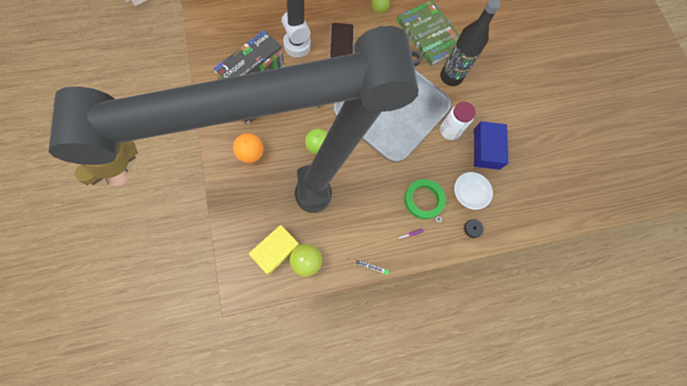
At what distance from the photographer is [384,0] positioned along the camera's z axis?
120.6 cm

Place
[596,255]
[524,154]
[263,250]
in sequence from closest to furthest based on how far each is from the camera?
[263,250] → [524,154] → [596,255]

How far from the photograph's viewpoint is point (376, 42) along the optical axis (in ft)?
1.600

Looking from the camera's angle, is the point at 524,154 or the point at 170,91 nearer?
the point at 170,91

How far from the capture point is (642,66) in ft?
4.155

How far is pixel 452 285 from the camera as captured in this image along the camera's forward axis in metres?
1.719

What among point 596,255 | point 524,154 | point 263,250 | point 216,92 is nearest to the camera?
point 216,92

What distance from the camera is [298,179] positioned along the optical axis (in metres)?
0.949

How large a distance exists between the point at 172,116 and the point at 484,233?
2.838ft

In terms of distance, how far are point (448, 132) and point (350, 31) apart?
18.22 inches

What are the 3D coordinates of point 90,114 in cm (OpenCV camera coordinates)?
(-33.9, -10.5, 50.3)

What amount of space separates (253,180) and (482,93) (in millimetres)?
760

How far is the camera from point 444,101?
3.838 ft

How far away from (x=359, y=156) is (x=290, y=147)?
205mm

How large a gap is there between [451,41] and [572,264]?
124.9cm

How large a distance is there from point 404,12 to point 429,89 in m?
0.284

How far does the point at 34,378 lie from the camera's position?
4.911 feet

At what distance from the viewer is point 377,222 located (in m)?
1.046

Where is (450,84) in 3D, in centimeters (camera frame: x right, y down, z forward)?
(33.7, -34.2, 118.4)

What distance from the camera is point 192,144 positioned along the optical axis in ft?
6.004

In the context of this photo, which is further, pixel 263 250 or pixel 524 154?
pixel 524 154

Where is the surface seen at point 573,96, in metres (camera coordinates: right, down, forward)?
(0.740, -0.310, 1.212)

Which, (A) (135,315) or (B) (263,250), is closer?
(B) (263,250)
